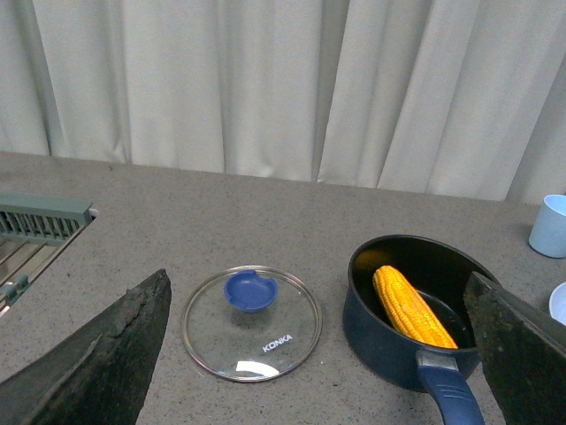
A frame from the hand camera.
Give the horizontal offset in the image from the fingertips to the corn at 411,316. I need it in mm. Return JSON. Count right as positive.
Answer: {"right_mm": 129}
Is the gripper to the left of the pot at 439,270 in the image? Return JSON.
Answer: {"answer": true}
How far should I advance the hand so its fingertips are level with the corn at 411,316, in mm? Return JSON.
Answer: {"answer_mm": 196}
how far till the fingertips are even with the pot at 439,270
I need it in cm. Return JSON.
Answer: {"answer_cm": 28}
